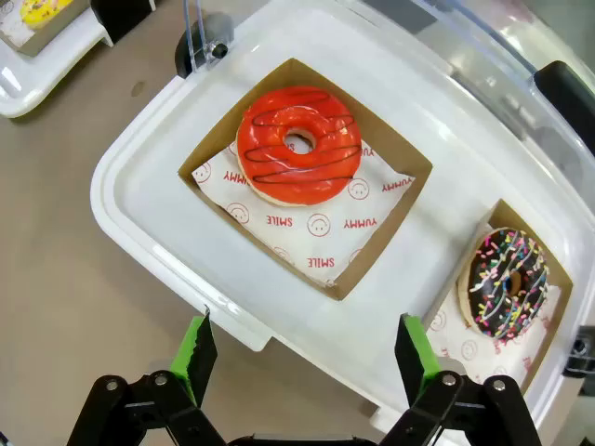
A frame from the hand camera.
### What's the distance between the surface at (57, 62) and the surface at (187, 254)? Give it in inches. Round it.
9 inches

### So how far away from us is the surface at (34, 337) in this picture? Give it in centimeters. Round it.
21 centimeters

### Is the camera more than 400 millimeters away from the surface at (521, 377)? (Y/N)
N

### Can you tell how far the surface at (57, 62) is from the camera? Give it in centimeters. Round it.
23 centimeters

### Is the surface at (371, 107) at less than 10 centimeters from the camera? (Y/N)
N

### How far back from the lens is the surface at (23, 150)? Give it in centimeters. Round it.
23 centimeters

